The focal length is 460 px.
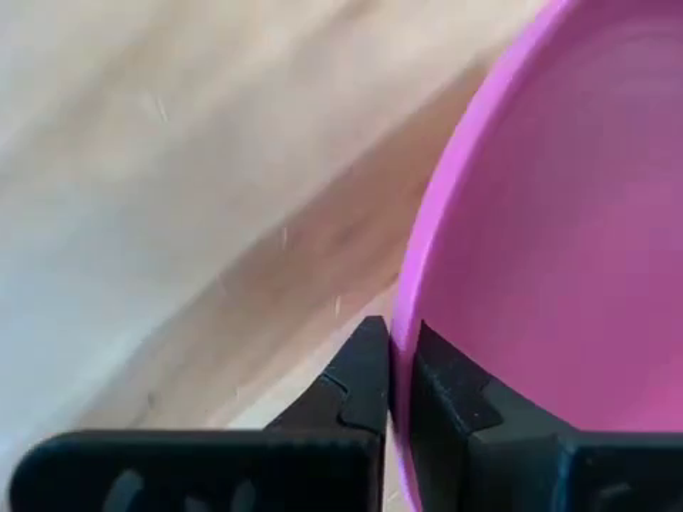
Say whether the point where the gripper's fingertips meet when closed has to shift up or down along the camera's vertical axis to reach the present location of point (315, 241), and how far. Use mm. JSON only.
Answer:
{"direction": "up", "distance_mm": 25}

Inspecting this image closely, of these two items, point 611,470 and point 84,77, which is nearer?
point 611,470

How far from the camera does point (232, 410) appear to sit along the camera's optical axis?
171 mm

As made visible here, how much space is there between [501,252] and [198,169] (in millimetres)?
101

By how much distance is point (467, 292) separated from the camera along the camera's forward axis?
0.383 feet

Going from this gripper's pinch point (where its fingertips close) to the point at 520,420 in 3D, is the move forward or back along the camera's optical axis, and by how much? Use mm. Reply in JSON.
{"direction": "back", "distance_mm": 49}

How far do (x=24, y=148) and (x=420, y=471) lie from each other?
0.148m

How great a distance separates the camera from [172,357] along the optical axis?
0.164m

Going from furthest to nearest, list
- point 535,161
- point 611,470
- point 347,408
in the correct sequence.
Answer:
point 535,161
point 347,408
point 611,470

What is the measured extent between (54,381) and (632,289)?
0.638ft

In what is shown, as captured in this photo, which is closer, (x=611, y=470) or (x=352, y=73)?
(x=611, y=470)

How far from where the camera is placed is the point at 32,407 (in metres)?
0.157

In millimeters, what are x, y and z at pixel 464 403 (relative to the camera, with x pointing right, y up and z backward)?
(18, -21, -66)

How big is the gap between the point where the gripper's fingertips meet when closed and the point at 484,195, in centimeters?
4.0

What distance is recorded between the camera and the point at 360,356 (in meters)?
0.082

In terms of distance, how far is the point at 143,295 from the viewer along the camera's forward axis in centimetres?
15.9

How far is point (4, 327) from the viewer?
0.498 feet

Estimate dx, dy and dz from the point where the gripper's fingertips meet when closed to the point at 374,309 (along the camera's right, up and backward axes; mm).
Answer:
(-1, 0, -66)

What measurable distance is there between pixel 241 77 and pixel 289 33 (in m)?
0.022

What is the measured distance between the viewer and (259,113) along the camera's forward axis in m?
0.157

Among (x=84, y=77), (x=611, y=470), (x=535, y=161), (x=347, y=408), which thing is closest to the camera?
(x=611, y=470)

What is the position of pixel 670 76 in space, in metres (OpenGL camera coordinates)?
(0.091, 0.050, -0.124)

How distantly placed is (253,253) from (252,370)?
1.70 inches

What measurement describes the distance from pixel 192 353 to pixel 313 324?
4.4 cm

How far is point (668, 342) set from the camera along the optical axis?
159 millimetres

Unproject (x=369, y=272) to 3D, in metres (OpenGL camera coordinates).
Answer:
(0.010, -0.006, -0.172)

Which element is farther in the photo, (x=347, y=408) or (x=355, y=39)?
(x=355, y=39)
